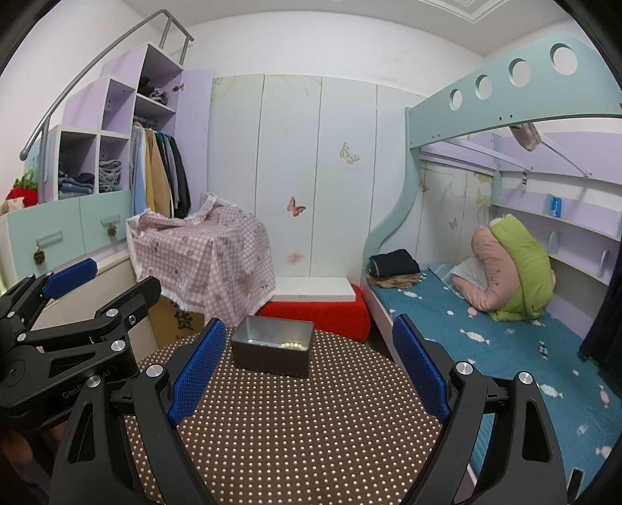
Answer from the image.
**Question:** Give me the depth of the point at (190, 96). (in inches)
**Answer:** 49.6 in

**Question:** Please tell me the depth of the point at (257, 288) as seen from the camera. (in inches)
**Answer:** 54.8 in

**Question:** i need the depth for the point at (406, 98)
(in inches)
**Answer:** 54.2 in

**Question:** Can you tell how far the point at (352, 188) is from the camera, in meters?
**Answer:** 1.581 m

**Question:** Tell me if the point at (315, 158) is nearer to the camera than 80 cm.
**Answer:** no

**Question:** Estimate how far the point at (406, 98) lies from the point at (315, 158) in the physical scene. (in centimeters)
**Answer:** 86.3 cm

